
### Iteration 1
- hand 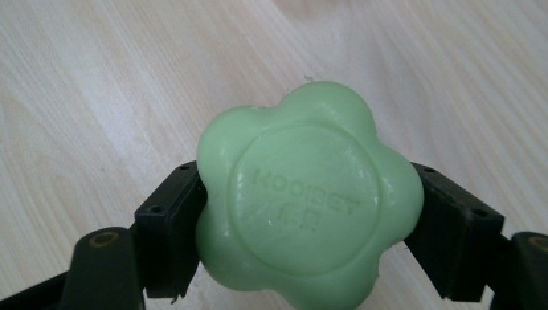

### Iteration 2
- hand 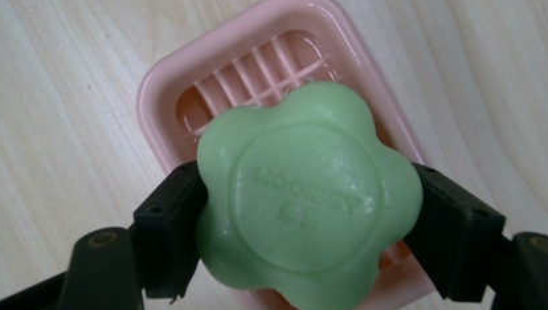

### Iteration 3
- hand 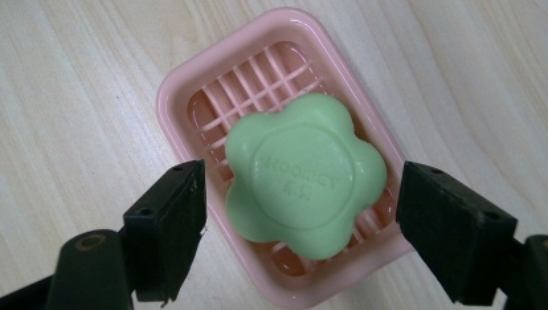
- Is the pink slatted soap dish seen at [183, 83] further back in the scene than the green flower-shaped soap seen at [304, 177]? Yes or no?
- Yes.
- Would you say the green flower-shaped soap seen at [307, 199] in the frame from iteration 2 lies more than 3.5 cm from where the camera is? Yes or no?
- Yes.
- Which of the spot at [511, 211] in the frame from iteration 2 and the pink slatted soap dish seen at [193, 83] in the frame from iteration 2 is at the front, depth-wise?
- the pink slatted soap dish seen at [193, 83] in the frame from iteration 2
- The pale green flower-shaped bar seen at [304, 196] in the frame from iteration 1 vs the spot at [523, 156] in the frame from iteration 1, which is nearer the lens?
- The closer one is the pale green flower-shaped bar seen at [304, 196] in the frame from iteration 1.
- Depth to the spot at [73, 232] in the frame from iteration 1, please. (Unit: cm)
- Maybe 15.3 cm.
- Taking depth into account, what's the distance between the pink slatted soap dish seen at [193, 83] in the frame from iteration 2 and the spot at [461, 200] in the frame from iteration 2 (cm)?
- It's about 9.4 cm.
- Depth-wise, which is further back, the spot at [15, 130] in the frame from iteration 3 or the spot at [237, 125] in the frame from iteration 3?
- The spot at [15, 130] in the frame from iteration 3 is more distant.
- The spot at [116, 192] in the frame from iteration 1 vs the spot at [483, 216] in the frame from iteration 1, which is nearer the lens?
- The closer one is the spot at [483, 216] in the frame from iteration 1.
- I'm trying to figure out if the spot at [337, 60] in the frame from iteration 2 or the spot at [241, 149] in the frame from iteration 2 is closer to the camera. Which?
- Going with the spot at [241, 149] in the frame from iteration 2.
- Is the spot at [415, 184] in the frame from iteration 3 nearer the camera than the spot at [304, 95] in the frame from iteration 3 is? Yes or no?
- Yes.
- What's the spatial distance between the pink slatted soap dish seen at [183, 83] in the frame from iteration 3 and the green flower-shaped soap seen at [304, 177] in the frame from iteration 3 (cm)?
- 6.9 cm
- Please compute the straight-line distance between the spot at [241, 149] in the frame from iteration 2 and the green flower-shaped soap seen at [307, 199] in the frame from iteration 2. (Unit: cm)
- About 2.1 cm.
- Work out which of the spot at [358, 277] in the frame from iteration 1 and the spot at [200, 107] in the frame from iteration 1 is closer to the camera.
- The spot at [358, 277] in the frame from iteration 1, by the look of it.
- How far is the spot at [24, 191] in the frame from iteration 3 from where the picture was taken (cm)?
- Looks like 16.7 cm.
